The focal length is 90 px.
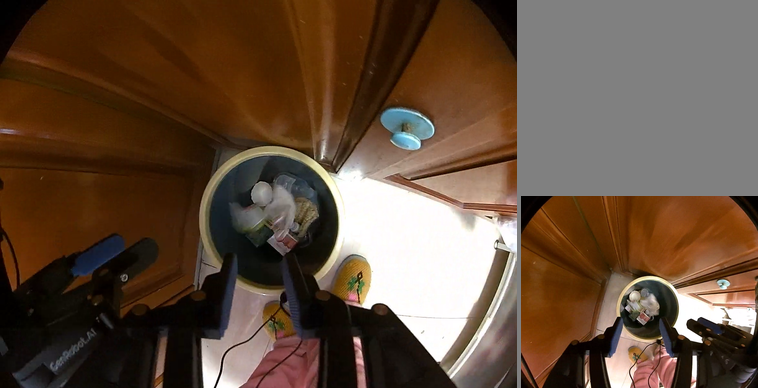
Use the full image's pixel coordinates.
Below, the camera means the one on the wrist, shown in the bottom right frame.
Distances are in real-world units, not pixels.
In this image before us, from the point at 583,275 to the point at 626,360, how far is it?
22.84 inches

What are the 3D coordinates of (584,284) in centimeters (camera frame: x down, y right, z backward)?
(-2.4, -16.3, -24.3)

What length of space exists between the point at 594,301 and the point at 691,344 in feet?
1.26

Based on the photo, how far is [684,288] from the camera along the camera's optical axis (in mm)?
330

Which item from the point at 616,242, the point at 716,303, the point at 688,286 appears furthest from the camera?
the point at 716,303

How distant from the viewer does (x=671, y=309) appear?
14.97 inches

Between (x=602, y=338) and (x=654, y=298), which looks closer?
(x=602, y=338)

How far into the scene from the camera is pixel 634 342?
0.52m

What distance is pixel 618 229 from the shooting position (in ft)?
0.50

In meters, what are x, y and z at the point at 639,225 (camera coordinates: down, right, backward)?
(-0.114, 0.000, -0.131)

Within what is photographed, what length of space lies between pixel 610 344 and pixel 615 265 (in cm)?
36.9

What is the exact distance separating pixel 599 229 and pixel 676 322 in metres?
0.39

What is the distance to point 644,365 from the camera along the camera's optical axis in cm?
40.2

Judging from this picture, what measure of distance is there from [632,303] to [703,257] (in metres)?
0.36

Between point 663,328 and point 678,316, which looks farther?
point 678,316

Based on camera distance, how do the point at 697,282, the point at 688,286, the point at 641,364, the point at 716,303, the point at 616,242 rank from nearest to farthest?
the point at 616,242 < the point at 697,282 < the point at 688,286 < the point at 641,364 < the point at 716,303

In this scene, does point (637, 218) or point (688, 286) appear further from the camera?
point (688, 286)

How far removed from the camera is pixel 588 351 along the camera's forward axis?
0.200 feet

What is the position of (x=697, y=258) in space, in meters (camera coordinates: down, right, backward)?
(-0.069, 0.117, -0.155)

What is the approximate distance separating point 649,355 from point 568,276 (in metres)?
0.62

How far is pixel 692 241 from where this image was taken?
0.12 metres

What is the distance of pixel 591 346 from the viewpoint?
6.1cm

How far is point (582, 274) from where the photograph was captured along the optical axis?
21.5 cm
